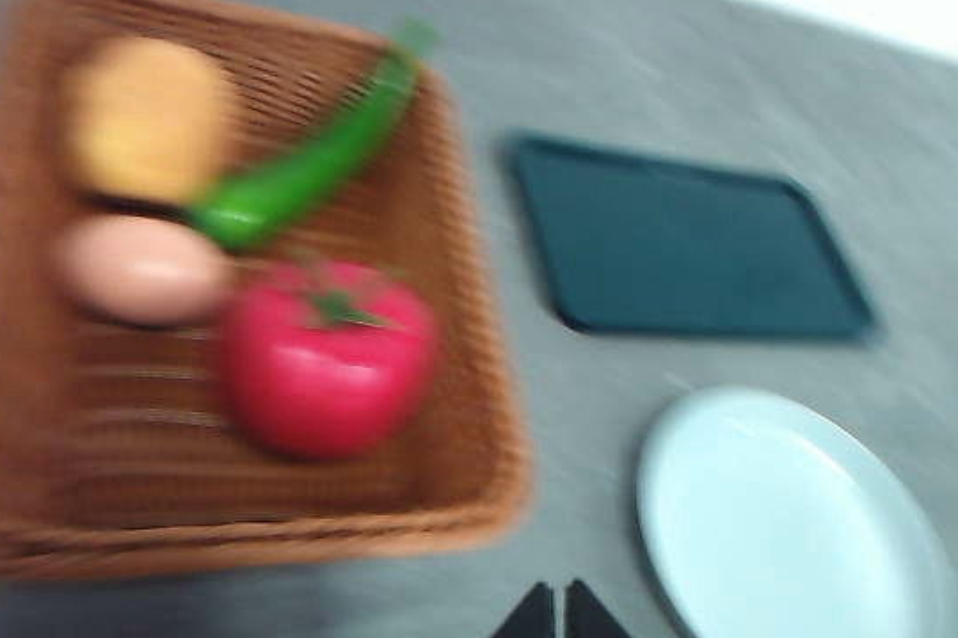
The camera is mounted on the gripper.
Q1. I want to know how far the tomato is from the camera. Roughly is fine. Don't use digits.
A1. Twenty-nine centimetres.

Q2. I want to know how far the brown wicker basket is from the camera. Roughly is fine. Don't use digits.
A2. Thirty-one centimetres.

Q3. I want to know how far the green chili pepper is from the camera. Roughly is fine. Don't use digits.
A3. Thirty-seven centimetres.

Q4. Exceeds 10 centimetres in width: the tomato? (yes/no)
A4. No.

